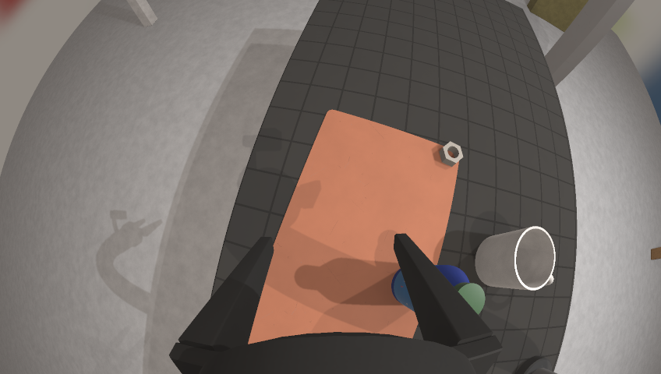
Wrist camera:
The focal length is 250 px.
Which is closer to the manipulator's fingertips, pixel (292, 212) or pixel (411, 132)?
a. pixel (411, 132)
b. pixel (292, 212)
b
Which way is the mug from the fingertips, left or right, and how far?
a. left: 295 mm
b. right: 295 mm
b
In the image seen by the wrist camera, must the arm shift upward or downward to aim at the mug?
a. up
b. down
b
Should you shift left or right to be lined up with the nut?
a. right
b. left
a
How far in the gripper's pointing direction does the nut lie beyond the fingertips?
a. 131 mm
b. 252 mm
b
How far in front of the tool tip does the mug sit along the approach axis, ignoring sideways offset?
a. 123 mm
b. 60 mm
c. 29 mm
a
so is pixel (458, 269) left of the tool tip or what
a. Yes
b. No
b
